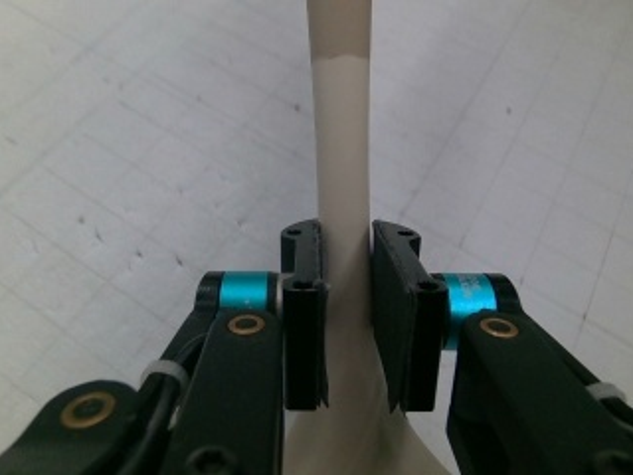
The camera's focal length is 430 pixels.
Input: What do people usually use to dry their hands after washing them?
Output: A towel
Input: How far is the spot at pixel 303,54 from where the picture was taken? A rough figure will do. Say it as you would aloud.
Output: nineteen centimetres
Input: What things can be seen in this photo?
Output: A black gripper, a long pale object, and a pale surface with faint lines
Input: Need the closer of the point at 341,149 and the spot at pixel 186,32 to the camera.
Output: the point at 341,149
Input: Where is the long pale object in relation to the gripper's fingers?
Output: Between the two fingers
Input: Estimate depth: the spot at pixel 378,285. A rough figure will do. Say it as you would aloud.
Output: nine centimetres
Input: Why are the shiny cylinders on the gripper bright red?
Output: They aren't red; they're blue
